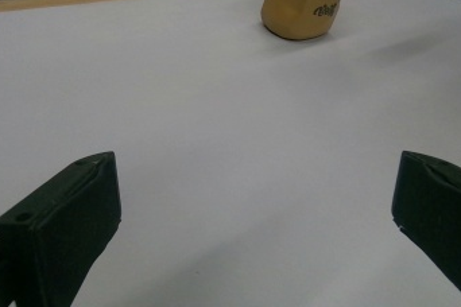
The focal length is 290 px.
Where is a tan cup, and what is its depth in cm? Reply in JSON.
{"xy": [301, 6], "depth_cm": 29.3}
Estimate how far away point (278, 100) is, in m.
0.239
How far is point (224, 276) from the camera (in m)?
0.135
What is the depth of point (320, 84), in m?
0.263
